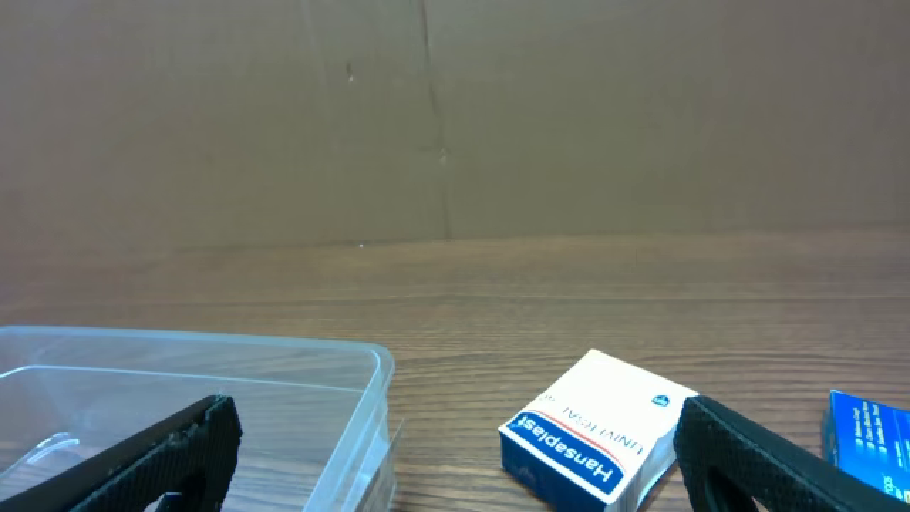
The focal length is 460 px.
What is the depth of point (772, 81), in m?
0.504
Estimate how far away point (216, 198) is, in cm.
66.9
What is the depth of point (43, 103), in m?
0.636
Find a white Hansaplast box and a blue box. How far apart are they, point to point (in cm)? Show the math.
White Hansaplast box: at (589, 454), depth ~ 26.2 cm
Blue box: at (868, 427), depth ~ 26.8 cm
Gap across the image ~ 16.6 cm
Depth gap = 26.8 - 26.2 = 0.6 cm
Straight-line distance = sqrt(gap across the image**2 + depth gap**2) = sqrt(16.6**2 + 0.6**2) = 16.6 cm
